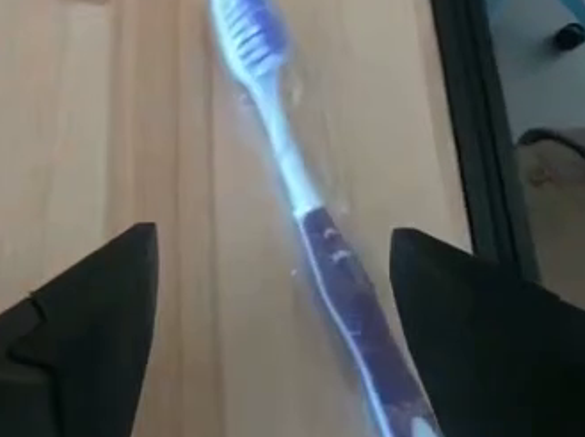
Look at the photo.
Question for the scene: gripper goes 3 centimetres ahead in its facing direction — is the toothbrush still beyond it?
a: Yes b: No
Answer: a
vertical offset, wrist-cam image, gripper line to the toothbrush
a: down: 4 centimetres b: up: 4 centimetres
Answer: b
